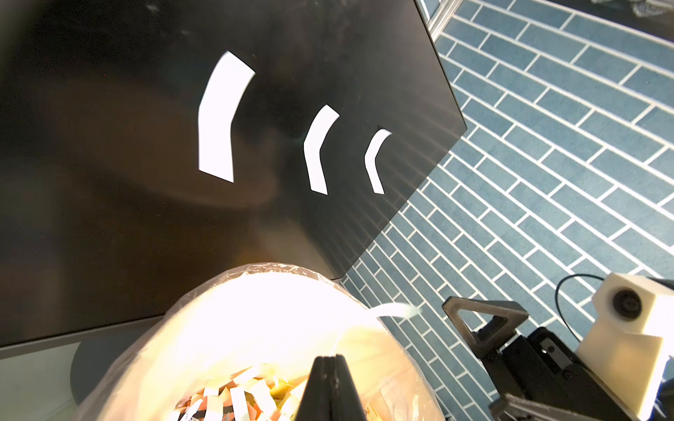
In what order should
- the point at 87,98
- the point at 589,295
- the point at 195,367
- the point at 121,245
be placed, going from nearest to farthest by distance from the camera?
the point at 87,98 → the point at 121,245 → the point at 195,367 → the point at 589,295

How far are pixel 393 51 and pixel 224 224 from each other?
0.671 ft

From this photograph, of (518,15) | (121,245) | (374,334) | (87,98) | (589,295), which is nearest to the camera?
(87,98)

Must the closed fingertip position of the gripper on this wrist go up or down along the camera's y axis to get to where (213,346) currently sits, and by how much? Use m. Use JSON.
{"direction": "down", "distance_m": 0.050}

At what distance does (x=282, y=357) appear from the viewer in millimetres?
289

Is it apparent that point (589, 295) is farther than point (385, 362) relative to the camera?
Yes

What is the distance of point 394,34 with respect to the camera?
0.19m

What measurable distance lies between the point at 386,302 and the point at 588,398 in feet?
1.93

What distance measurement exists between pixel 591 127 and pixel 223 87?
2.229 feet

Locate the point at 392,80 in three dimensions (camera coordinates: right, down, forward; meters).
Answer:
(0.058, -0.125, 0.219)

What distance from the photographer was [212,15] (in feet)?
0.40

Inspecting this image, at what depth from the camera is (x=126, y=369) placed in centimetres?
12.4

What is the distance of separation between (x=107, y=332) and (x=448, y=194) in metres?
0.69

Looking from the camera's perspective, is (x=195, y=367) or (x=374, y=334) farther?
(x=374, y=334)

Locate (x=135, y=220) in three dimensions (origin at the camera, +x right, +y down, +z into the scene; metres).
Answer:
(-0.138, -0.003, 0.167)

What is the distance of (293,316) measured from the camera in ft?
0.80

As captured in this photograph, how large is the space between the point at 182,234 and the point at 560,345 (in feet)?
1.12

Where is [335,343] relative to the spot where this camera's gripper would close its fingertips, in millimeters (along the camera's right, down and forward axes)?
(6, 78, 176)

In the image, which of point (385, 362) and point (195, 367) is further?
point (385, 362)

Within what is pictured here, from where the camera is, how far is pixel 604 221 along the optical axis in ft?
1.53

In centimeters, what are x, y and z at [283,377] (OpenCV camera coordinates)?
(-6.2, 18.8, 30.9)

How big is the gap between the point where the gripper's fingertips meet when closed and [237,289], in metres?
0.12

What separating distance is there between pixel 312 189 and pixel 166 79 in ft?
0.49

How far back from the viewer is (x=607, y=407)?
16.3 cm

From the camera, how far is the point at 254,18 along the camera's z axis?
131 mm

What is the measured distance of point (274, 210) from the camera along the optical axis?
0.24 metres

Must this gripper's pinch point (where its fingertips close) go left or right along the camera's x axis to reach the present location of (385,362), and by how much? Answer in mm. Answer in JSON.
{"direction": "right", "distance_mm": 61}
